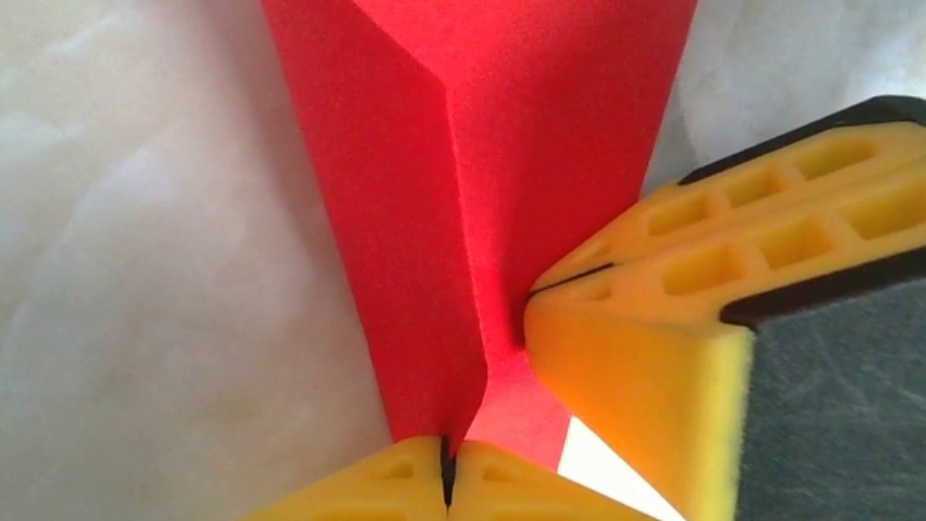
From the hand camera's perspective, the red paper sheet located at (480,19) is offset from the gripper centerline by 62 millimetres up.
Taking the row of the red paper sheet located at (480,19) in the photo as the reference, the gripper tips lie below it.
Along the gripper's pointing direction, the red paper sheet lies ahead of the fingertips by 31 millimetres.
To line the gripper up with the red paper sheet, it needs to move 5 millimetres right.
